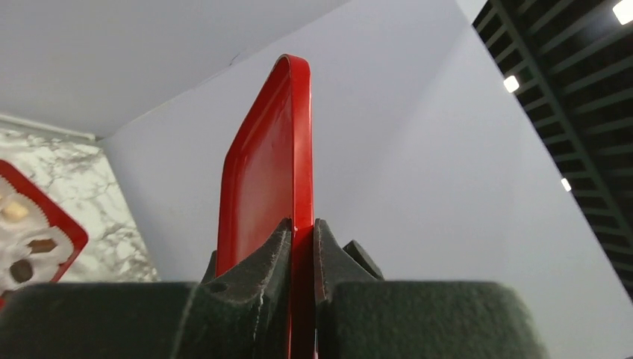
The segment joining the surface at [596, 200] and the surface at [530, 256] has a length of 2.427 meters.
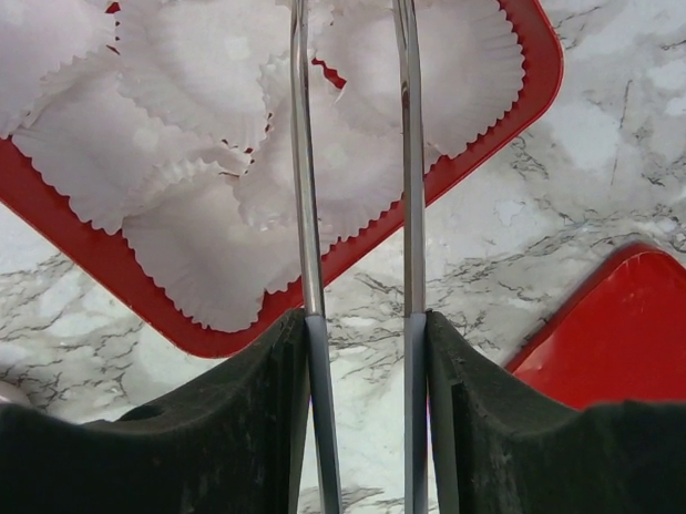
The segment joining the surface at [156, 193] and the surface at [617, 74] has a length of 0.223 meters.
